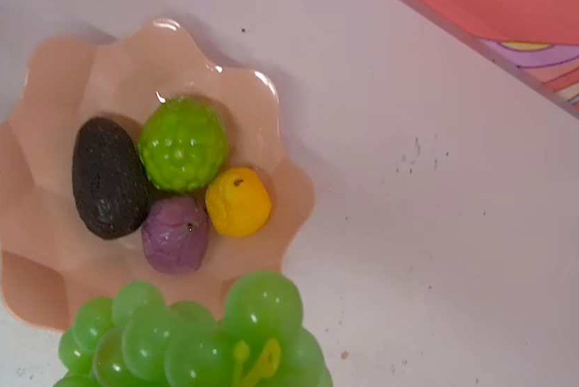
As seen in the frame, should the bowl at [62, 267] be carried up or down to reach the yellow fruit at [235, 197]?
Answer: up
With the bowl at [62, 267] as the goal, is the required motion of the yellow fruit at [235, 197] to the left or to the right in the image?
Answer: left
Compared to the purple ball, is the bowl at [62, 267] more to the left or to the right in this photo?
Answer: left
